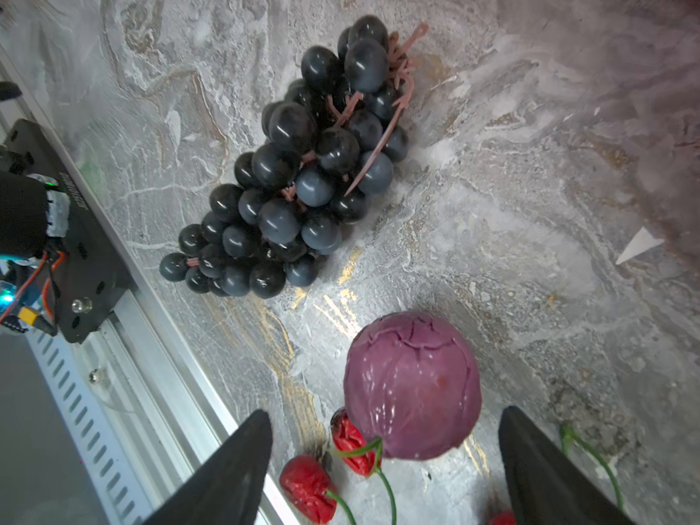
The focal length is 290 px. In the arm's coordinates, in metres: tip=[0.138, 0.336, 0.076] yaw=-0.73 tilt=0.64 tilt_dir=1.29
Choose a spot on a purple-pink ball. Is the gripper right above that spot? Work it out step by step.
Purple-pink ball: at (412, 386)
Spot straight below the gripper: (387, 414)
Error right in the picture ≈ 0.008 m
Error up in the picture ≈ 0.009 m
Picture right, in the arm's axes = (cos(yaw), sin(yaw)) = (cos(-0.73), sin(-0.73)) = (0.745, -0.667)
Picture up, in the arm's axes = (-sin(yaw), cos(yaw)) = (0.667, 0.745)
Move = error right × picture right + error up × picture up = 0.008 × (0.745, -0.667) + 0.009 × (0.667, 0.745) = (0.012, 0.001) m
New position = tip + move = (0.138, 0.336) + (0.012, 0.001) = (0.150, 0.337) m
Length of the move = √(0.012² + 0.001²) = 0.012 m
Lined up (within 0.02 m)? 0.012 < 0.02, so yes
